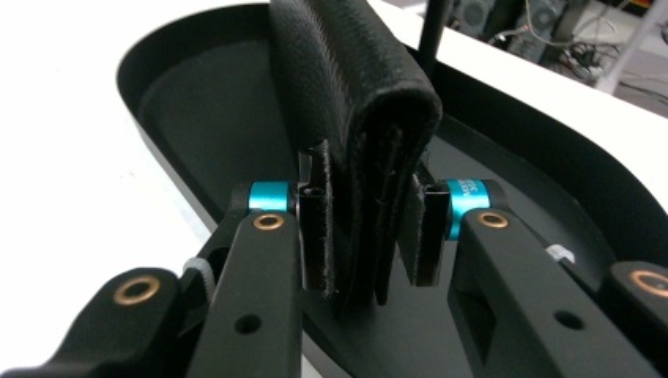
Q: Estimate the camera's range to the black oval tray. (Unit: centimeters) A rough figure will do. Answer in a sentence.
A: Its depth is about 22 cm.
